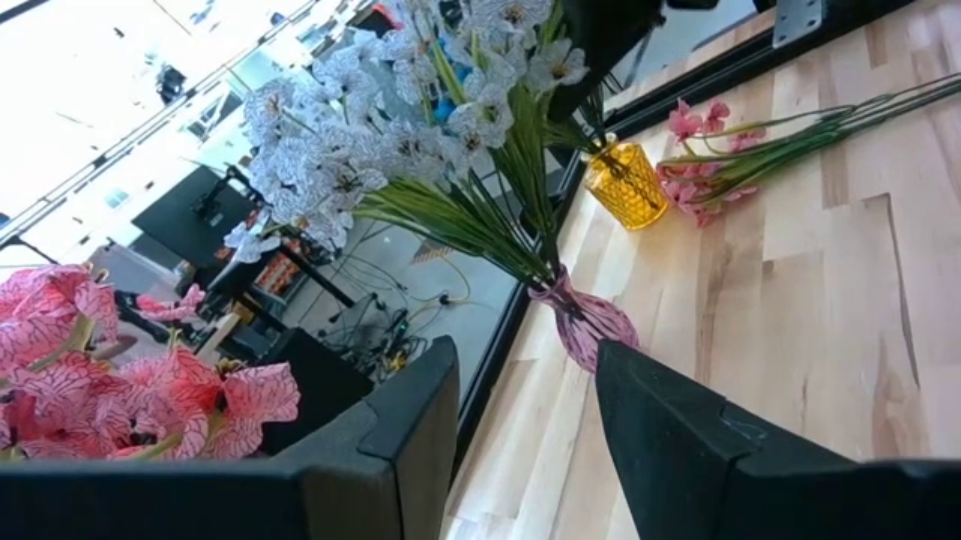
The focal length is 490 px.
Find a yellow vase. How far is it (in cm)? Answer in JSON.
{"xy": [625, 188], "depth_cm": 52.4}
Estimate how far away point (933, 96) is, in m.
0.389
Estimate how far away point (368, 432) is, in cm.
6.5
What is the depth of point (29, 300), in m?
0.127
